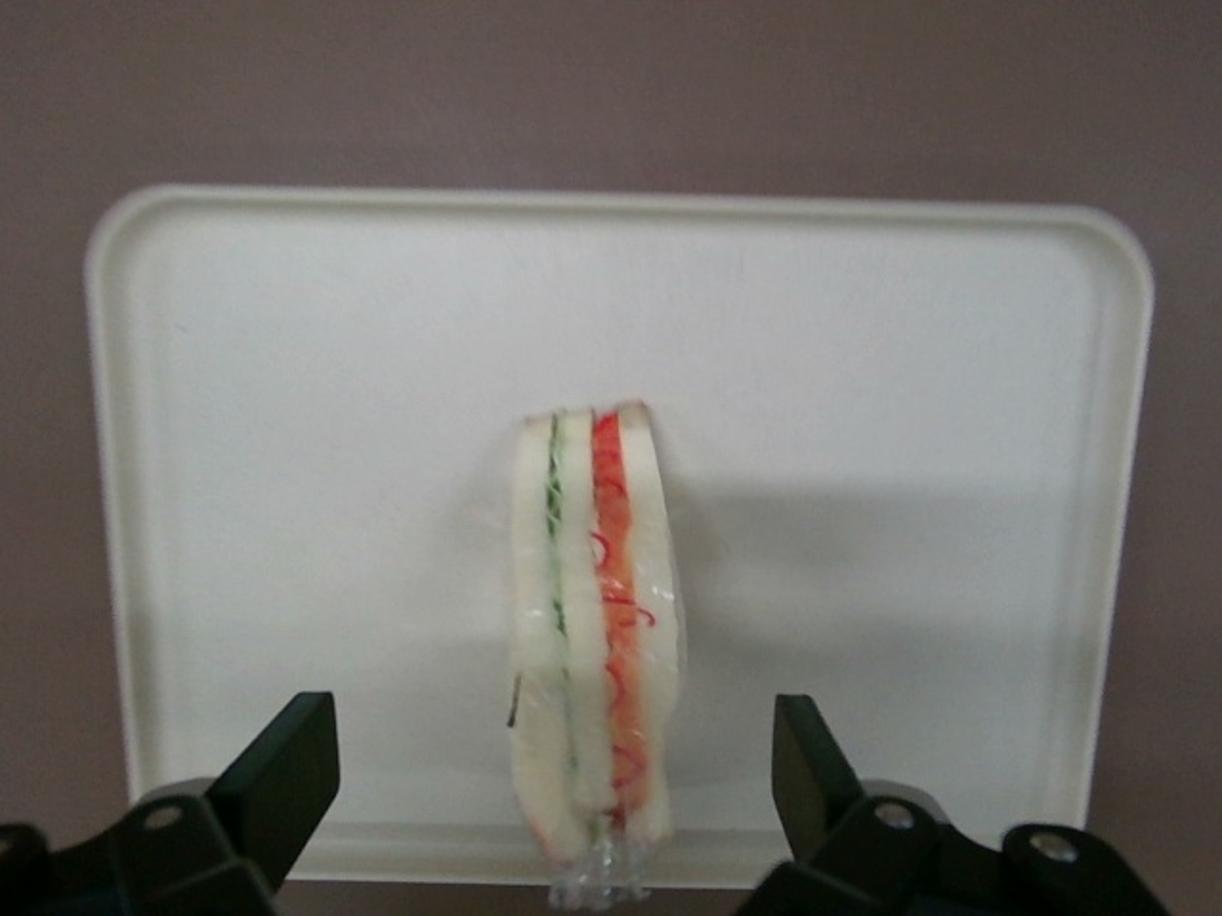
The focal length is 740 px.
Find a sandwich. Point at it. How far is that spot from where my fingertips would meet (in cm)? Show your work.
Where the fingertips would meet: at (561, 705), depth ~ 16.3 cm
Sandwich: at (596, 638), depth ~ 22.1 cm
Ahead = object depth - fingertip depth = 22.1 - 16.3 = 5.8 cm
Right of the fingertips ~ 0.6 cm
Down from the fingertips ~ -0.2 cm
Total distance = sqrt(ahead**2 + right**2 + down**2) = sqrt(5.8**2 + 0.6**2 + (-0.2)**2) = 5.8 cm
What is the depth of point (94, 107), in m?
0.261
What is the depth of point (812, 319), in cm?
27.1
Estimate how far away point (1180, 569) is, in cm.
28.6
